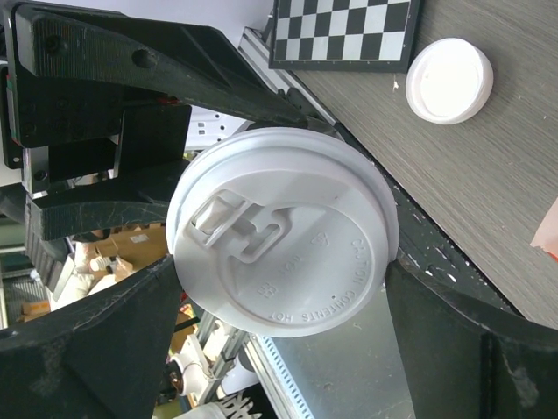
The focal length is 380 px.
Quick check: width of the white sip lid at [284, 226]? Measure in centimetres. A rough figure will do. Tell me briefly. Approximately 8 cm.
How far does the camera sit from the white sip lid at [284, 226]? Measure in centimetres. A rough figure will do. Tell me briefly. Roughly 13 cm from the viewpoint.
